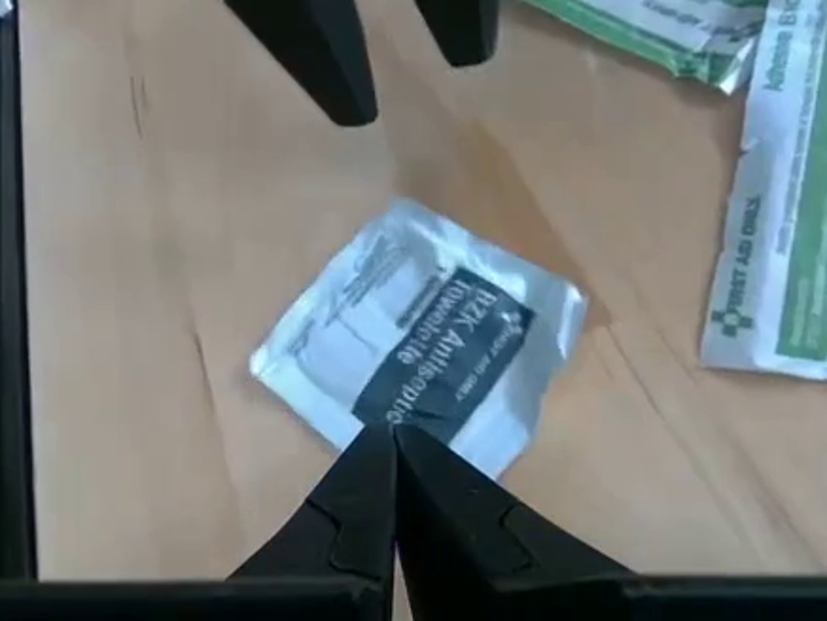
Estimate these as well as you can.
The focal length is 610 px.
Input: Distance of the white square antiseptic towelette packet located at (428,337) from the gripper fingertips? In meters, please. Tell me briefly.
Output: The white square antiseptic towelette packet located at (428,337) lies roughly 0.021 meters from the fingertips.
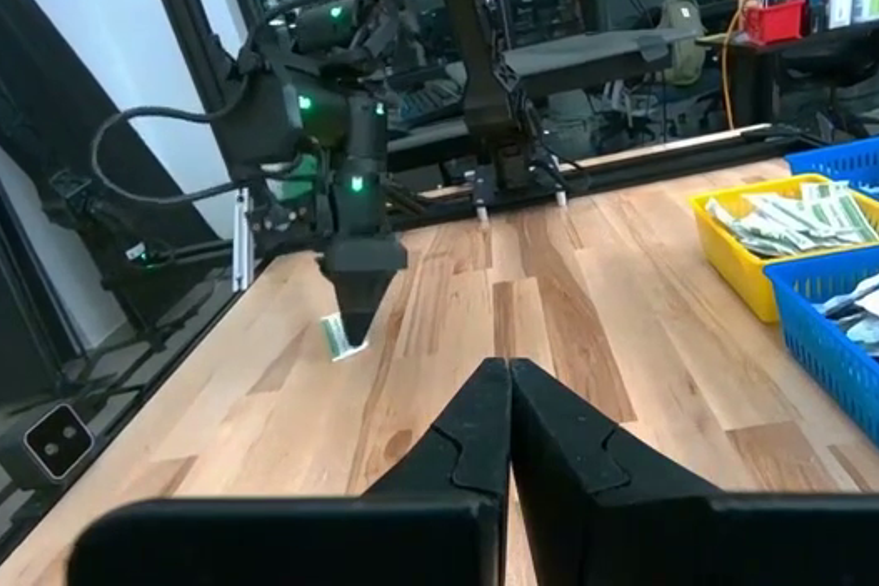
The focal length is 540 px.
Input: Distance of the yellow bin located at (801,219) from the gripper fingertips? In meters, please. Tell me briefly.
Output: The yellow bin located at (801,219) lies roughly 0.395 meters from the fingertips.
